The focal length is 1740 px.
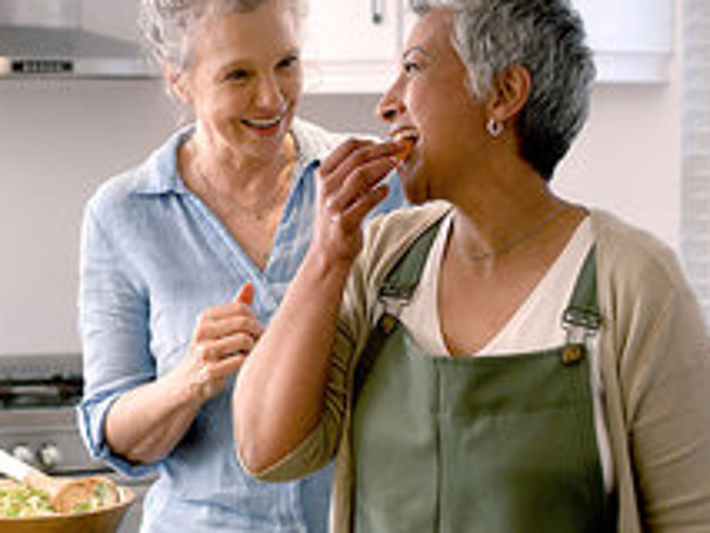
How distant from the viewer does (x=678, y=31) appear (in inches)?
158

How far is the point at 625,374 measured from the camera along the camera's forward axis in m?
1.76

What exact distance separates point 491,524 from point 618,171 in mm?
2512

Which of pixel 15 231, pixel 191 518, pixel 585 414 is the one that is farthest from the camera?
pixel 15 231

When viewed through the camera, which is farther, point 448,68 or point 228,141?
point 228,141

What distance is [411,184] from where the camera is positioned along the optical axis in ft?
6.07

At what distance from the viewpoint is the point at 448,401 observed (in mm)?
1801

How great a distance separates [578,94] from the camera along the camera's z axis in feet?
6.09

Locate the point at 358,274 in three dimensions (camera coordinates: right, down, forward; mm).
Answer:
(3, 10, 1956)

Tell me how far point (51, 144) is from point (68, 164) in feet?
0.25

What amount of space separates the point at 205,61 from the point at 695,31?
6.86 feet

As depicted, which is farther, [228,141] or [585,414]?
[228,141]

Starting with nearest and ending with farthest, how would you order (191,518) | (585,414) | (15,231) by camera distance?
(585,414) → (191,518) → (15,231)

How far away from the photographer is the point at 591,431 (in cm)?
176

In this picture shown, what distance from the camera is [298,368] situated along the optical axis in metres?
1.83

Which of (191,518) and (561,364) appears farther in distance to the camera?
(191,518)

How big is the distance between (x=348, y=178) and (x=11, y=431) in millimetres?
2607

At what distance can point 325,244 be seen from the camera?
1.81 m

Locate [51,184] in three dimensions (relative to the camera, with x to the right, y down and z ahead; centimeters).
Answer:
(-88, -24, 501)

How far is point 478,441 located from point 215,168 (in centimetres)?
65

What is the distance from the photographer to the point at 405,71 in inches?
73.0

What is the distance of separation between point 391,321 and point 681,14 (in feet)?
7.58

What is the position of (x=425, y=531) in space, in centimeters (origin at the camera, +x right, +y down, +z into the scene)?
(7, 27, 181)
